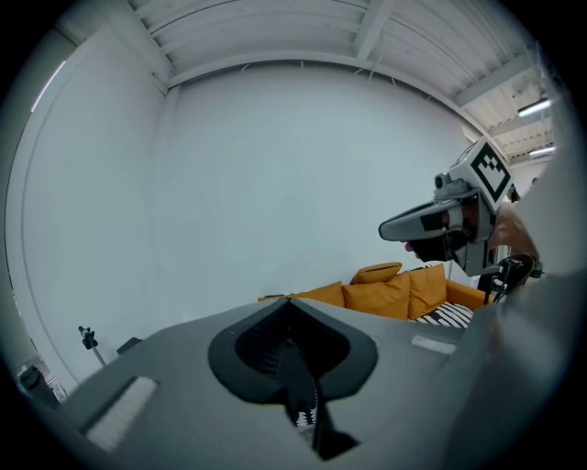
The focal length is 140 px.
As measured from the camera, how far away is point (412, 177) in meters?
1.029

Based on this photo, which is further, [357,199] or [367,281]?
[357,199]

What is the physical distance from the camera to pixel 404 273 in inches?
34.05

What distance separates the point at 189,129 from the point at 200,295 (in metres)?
1.451

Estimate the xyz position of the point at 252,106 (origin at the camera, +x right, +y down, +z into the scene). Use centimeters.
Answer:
(-35.5, -109.8, 92.1)

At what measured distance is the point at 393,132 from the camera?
1.004m

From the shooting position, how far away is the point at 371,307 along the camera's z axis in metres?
0.764

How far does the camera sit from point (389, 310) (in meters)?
0.765

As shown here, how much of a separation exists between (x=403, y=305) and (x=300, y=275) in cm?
80.6

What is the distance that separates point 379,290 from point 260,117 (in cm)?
159.4

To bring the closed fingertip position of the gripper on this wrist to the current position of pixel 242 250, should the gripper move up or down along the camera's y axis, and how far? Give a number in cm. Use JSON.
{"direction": "down", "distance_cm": 6.6}

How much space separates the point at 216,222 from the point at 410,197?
5.450 ft

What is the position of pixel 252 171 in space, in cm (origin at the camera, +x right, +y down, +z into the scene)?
(-30.2, -46.1, 94.6)

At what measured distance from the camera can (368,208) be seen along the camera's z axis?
1.007m

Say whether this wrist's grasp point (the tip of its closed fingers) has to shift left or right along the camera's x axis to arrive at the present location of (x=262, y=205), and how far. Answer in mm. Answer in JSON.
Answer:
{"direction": "left", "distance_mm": 228}

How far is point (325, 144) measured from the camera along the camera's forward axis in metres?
0.972

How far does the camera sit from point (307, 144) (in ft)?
3.161

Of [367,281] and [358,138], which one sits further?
[358,138]

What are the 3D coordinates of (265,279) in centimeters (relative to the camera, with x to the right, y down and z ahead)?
(-20.7, 33.7, 97.3)

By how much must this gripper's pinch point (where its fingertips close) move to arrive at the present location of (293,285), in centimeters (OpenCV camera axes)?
(-0.7, 33.4, 87.5)

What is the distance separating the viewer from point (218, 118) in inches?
35.72

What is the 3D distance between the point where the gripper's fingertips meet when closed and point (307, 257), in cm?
88.9

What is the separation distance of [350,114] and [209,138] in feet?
4.120

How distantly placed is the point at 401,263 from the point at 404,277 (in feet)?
0.369
